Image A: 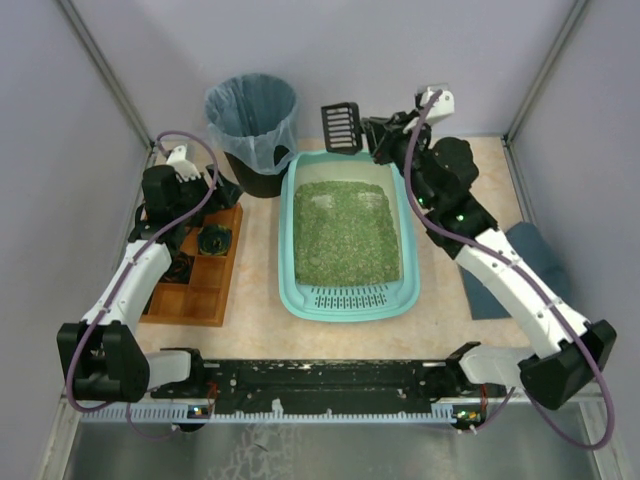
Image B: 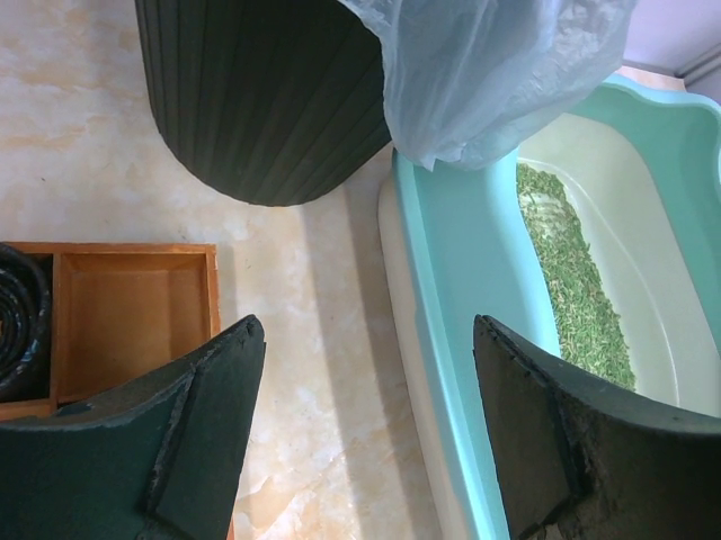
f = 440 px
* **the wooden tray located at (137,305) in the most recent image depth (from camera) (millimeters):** 300
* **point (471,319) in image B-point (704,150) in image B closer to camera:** point (471,319) in image B
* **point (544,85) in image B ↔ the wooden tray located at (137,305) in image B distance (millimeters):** 279
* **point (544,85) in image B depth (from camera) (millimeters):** 165
